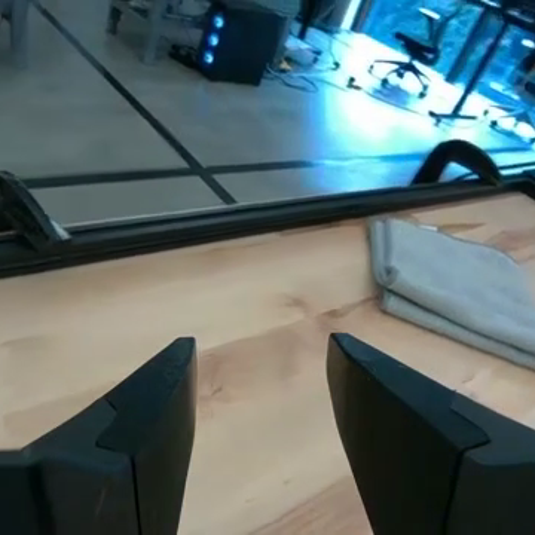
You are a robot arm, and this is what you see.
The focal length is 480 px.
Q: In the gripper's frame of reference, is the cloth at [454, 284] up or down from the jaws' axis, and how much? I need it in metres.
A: 0.094 down
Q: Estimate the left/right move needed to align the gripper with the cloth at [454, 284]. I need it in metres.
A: 0.192 right
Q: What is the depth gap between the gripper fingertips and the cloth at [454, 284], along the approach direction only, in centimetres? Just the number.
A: 28.6
